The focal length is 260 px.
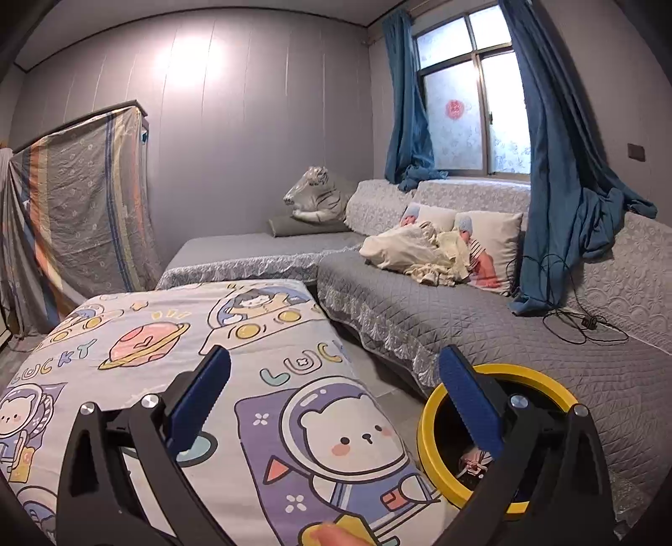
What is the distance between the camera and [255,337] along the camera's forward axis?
419mm

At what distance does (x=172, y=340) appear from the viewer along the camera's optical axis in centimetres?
39.0

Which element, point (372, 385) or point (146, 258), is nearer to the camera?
point (372, 385)

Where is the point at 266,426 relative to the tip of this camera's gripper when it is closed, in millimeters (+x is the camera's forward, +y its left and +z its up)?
(107, 77, -130)

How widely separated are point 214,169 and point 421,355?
213.7cm

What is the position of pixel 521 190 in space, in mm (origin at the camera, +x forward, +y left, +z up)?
(1011, -943, 418)

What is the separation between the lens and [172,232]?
6.362 feet

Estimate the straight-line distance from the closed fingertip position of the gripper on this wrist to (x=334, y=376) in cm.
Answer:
23.2

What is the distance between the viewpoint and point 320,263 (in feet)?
4.83

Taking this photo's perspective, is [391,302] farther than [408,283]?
No

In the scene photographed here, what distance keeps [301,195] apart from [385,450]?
211.4 centimetres

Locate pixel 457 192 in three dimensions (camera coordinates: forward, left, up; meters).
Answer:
(1.378, -0.731, 0.488)

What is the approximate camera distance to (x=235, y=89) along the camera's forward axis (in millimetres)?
1780

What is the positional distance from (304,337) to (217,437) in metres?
0.23

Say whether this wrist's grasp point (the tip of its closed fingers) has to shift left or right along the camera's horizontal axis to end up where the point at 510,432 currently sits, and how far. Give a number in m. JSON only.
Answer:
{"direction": "right", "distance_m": 0.047}

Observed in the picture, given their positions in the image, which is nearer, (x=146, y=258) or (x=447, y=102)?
(x=146, y=258)

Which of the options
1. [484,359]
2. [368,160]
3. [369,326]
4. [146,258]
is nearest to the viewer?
[484,359]

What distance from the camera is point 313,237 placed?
79.50 inches

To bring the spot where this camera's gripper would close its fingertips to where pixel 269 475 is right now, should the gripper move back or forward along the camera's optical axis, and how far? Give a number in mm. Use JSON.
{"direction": "forward", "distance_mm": 47}

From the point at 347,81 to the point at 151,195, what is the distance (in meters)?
2.25

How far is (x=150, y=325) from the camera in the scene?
431mm

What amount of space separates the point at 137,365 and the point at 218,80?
2460mm

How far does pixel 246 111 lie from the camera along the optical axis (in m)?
1.90

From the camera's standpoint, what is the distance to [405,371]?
0.93 metres

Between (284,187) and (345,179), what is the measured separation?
22.85 inches

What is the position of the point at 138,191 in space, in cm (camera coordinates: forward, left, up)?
(135.9, 139.2, 57.8)

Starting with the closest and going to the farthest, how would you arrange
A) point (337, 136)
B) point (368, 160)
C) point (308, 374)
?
point (308, 374) → point (337, 136) → point (368, 160)
